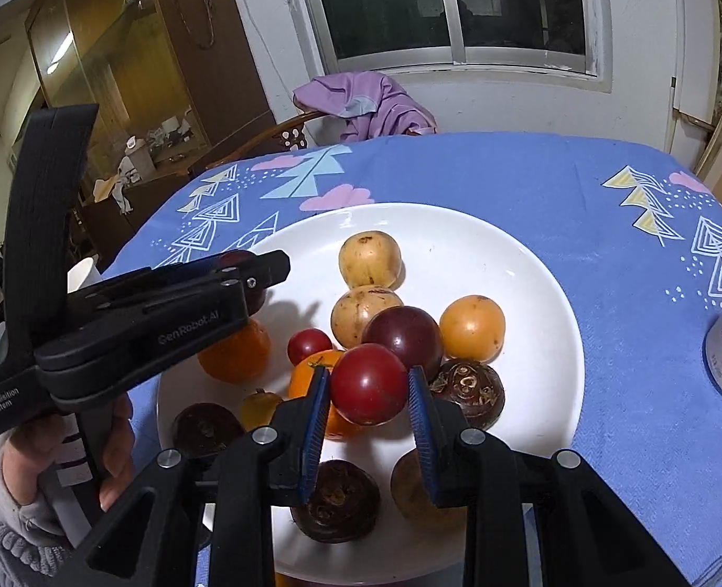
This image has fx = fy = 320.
The range from the camera to the red tomato seen at (368, 392) is four inches.
Along the camera's viewing axis, the white plate seen at (552, 303) is six inches out.
The distance of pixel (372, 113) from the tablecloth seen at (631, 434) is about thirty-eight inches.
From the lens, the tablecloth seen at (631, 434) is about five inches away.
Between pixel (224, 331) and pixel (372, 113), the one lying at greater depth is pixel (372, 113).
The extra depth of pixel (251, 176) over pixel (621, 352) is twelve inches.
When pixel (177, 65) and pixel (275, 298) are compared by distance to the camera, the closer is pixel (275, 298).
Looking through the camera, pixel (306, 62) is about forty-one inches away.
